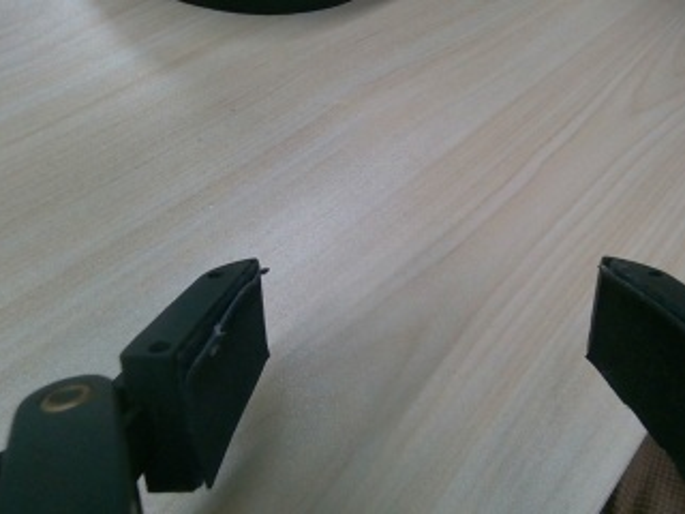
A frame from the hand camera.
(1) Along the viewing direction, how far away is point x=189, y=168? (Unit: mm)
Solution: I'd estimate 148mm.
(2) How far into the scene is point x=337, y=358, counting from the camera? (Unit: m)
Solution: It's about 0.131m away.
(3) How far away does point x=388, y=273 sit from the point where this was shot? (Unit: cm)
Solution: 14.3cm from the camera.
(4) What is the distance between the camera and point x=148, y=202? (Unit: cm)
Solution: Somewhere near 14.2cm.
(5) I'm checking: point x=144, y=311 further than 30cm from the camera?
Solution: No
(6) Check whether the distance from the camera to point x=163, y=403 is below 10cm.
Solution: Yes
